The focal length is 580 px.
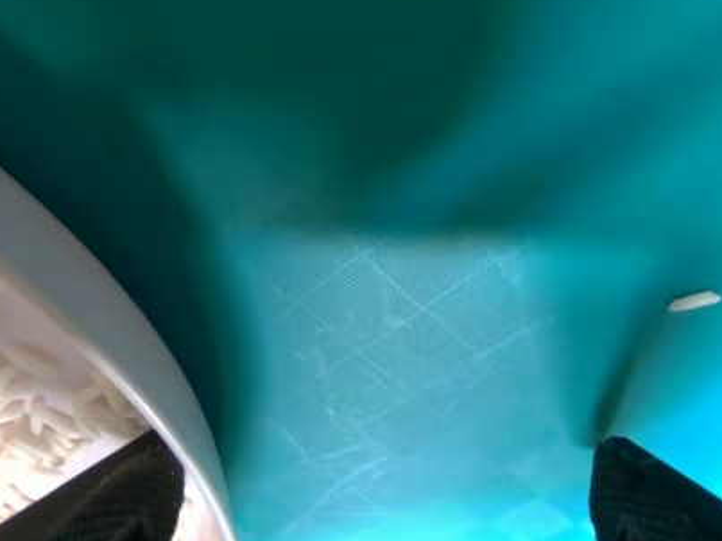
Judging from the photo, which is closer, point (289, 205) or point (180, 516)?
point (289, 205)

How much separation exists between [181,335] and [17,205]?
0.030m

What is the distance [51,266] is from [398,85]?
0.043 meters

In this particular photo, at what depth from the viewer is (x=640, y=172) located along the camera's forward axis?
0.068 metres

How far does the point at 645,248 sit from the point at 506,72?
3.1cm

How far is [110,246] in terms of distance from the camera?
0.251 ft

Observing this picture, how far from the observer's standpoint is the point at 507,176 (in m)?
0.069

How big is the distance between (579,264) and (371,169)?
31mm

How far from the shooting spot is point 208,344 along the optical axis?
8.8cm

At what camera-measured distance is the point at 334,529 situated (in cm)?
11.9

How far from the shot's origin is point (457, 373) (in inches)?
3.55

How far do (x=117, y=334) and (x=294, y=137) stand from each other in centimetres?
3.2

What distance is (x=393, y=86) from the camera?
6.3 centimetres

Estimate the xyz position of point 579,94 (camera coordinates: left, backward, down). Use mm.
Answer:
(-24, -62, -19)

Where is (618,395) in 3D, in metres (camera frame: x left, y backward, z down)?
(-0.041, -0.092, 0.020)

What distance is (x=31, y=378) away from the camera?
89 millimetres

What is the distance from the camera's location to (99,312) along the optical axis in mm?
70

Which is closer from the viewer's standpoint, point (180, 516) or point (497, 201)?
point (497, 201)

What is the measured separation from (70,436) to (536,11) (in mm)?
91

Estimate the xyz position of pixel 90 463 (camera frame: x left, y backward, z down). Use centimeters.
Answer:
(4.5, -9.9, 3.2)

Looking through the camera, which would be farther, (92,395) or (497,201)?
(92,395)
